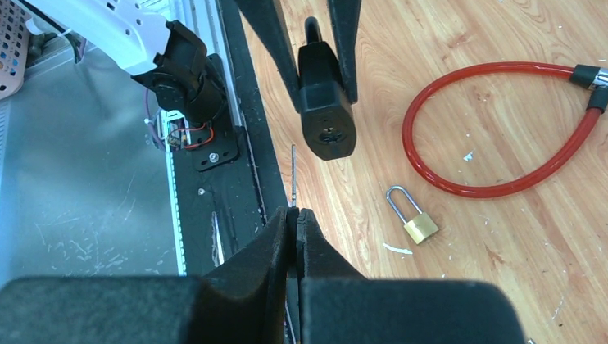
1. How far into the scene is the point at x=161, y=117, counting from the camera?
57.2 centimeters.
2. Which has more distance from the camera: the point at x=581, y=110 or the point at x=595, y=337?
The point at x=581, y=110.
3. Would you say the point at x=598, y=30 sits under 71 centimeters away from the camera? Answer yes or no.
Yes.
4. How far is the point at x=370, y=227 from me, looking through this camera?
41.5 centimeters.
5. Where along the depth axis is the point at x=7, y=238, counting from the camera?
58.1 centimeters.
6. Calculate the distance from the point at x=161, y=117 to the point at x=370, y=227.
37.8 centimeters.
